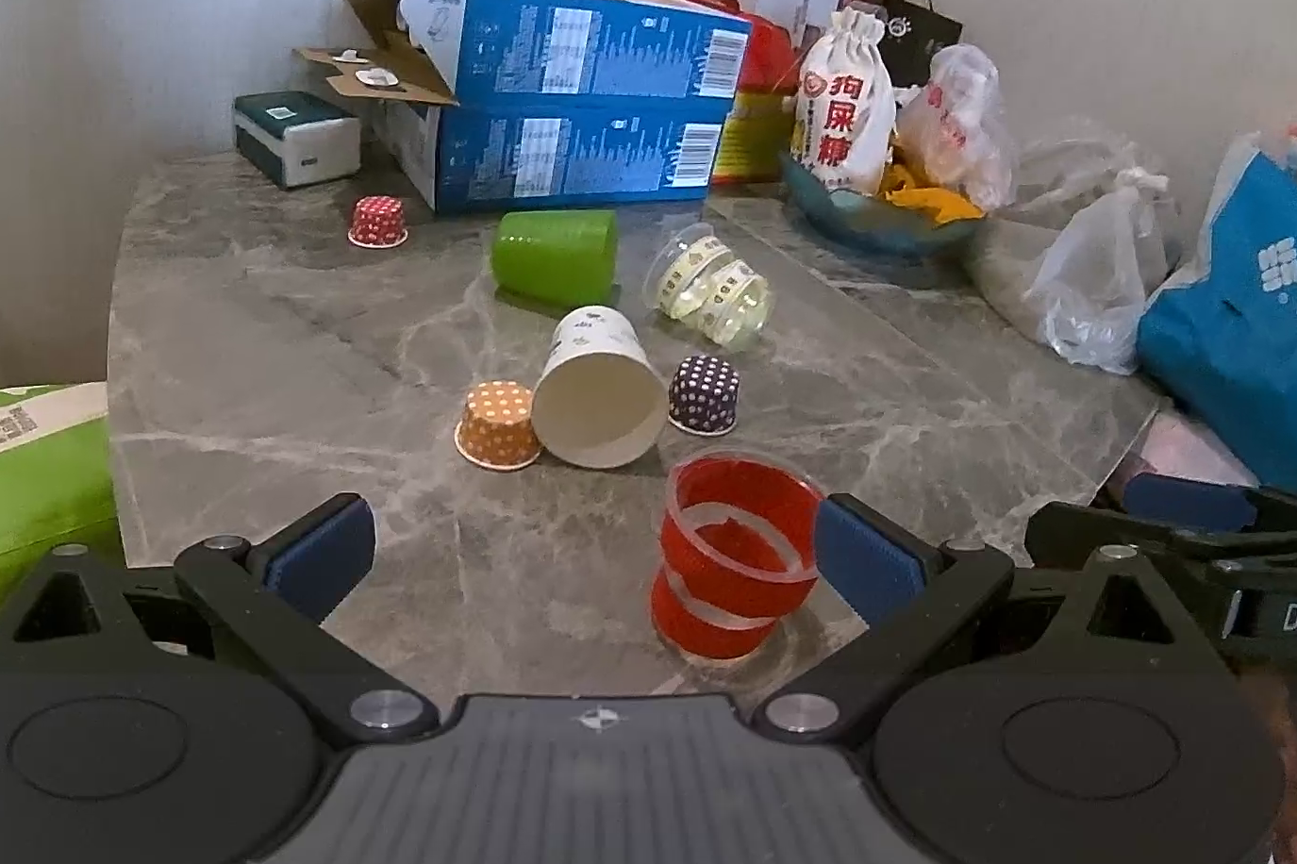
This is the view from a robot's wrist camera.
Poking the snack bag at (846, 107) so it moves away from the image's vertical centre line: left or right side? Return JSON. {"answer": "left"}
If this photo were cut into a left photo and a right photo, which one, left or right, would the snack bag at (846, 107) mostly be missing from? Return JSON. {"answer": "left"}
